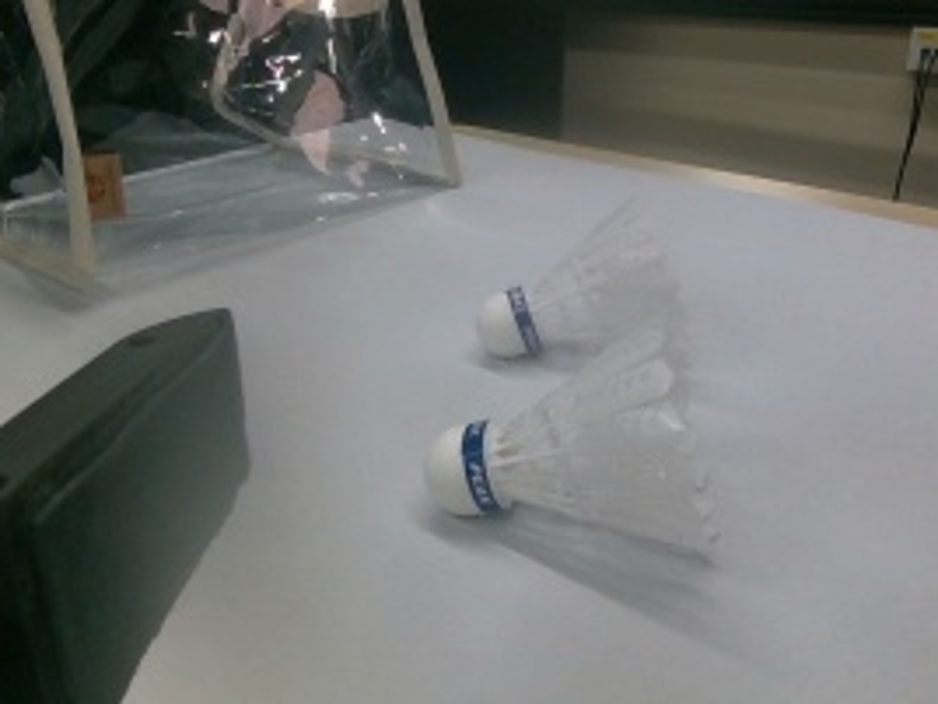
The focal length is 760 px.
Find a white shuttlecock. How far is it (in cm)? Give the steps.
Location: (600, 295)
Edges: (484, 347), (662, 257)
Span in pixels = √((662 - 484)² + (347 - 257)²) = 199 px
Physical span ≈ 7.8 cm
Depth = focal length · physical span / span in pixels = 760 · 7.8 / 199 = 29.8 cm
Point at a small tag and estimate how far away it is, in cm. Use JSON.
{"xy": [103, 162], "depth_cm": 35.7}
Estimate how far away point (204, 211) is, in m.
0.41
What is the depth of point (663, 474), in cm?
19.1
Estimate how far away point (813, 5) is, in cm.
119.9
